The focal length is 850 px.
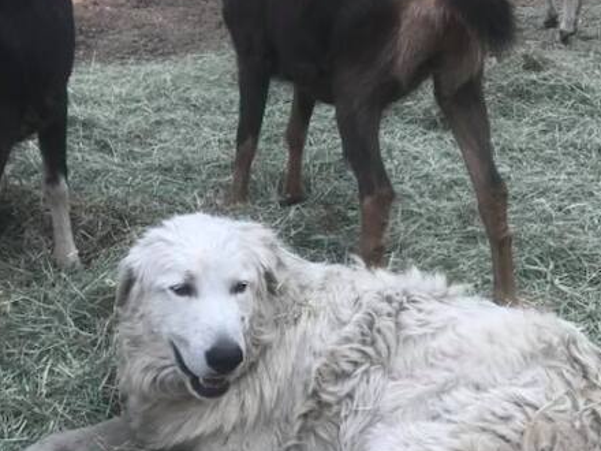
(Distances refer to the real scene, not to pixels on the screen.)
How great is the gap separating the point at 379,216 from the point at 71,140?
2.90 metres

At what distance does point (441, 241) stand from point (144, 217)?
167cm

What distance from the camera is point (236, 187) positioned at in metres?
5.07

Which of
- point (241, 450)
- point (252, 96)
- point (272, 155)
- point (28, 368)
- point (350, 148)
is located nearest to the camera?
point (241, 450)

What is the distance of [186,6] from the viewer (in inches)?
453

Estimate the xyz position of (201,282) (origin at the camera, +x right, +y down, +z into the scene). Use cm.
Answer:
(-33, 19, 282)

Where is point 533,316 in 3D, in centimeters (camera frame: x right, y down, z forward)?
(80, 31, 295)

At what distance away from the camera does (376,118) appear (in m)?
4.04

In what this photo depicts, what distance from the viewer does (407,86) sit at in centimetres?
404

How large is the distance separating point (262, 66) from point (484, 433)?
9.47ft

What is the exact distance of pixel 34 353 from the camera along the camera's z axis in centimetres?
353

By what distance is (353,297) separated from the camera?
3.10 m

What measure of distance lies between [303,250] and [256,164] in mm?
1385

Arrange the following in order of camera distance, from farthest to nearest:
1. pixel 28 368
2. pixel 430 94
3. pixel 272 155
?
pixel 430 94 → pixel 272 155 → pixel 28 368

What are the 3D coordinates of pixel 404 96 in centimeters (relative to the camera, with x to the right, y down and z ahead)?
(51, -64, 420)

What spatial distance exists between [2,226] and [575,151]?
394 cm

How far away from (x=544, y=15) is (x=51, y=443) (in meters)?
9.13

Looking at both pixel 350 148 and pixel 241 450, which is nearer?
pixel 241 450

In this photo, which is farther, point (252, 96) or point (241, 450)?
point (252, 96)

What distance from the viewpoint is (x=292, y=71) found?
4.58 m

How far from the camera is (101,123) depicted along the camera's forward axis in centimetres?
636

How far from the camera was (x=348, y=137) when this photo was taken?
404 centimetres
